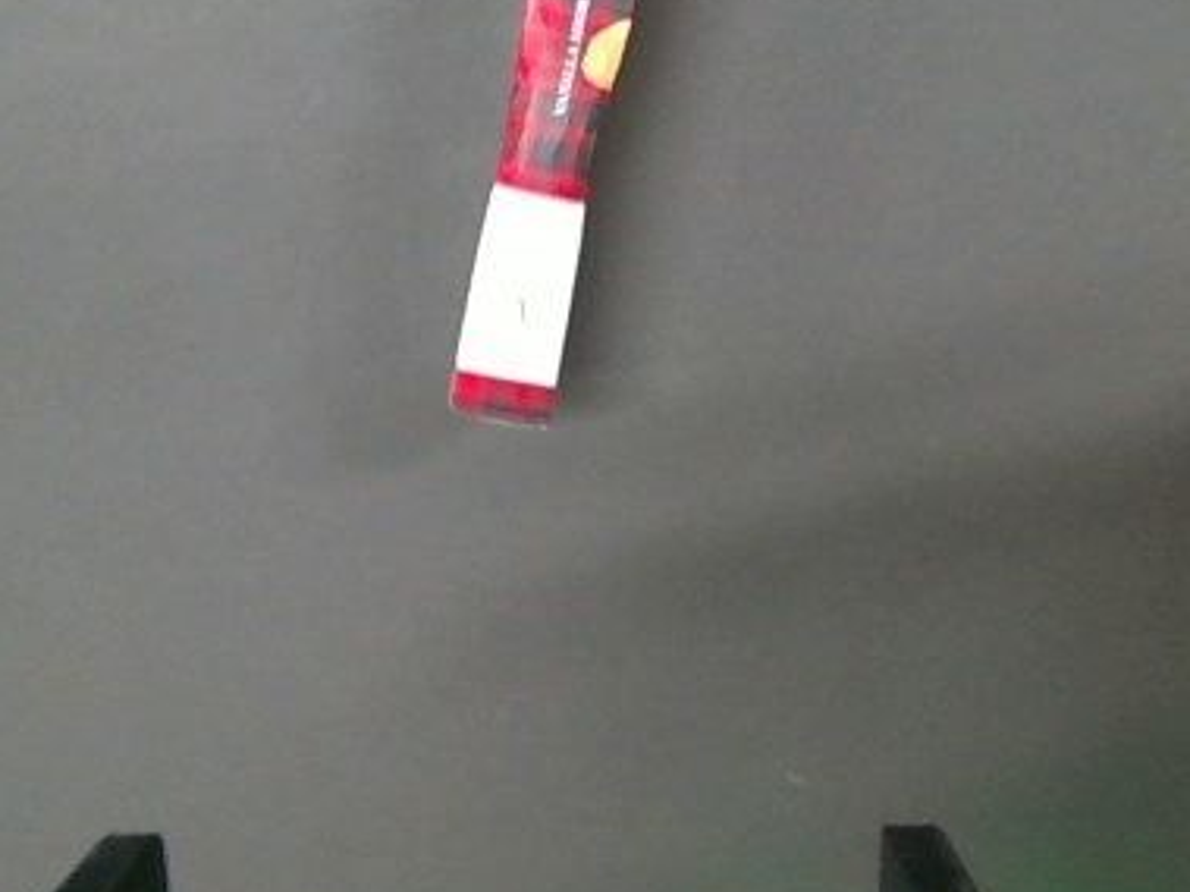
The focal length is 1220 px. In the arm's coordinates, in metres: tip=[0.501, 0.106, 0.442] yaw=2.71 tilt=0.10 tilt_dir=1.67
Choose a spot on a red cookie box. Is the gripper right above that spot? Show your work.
Red cookie box: pixel (557, 136)
Spot straight below the gripper: (528, 370)
Gap right in the image ≈ 0.013 m
Gap up in the image ≈ 0.092 m
Image right, in the arm's axes = (cos(yaw), sin(yaw)) = (cos(2.71), sin(2.71)) = (-0.908, 0.418)
Image up, in the arm's axes = (-sin(yaw), cos(yaw)) = (-0.418, -0.908)
Move = gap right * image right + gap up * image up = 0.013 * (-0.908, 0.418) + 0.092 * (-0.418, -0.908) = (-0.050, -0.078) m
Goal = tip + move = (0.501, 0.106) + (-0.050, -0.078) = (0.451, 0.028) m
Length of the move = sqrt((-0.050)^2 + (-0.078)^2) = 0.093 m
Lined up (within 0.02 m)? 0.093 >= 0.02, so no
